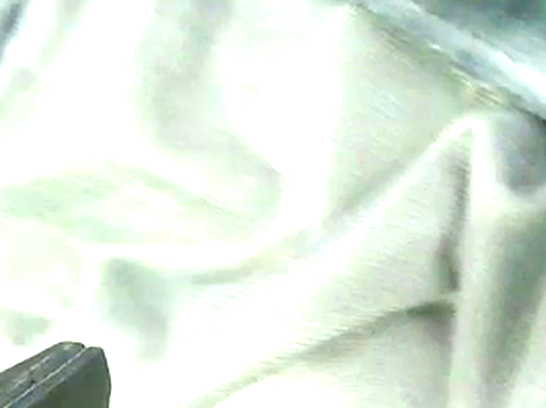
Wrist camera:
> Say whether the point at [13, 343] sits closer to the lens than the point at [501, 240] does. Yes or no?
no
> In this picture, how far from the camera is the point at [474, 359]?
21.3 cm
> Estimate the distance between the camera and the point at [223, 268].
25.6 cm
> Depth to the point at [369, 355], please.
23.2 cm
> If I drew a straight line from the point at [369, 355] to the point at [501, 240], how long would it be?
5.1 cm
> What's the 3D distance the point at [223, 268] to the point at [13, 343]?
8.3 cm
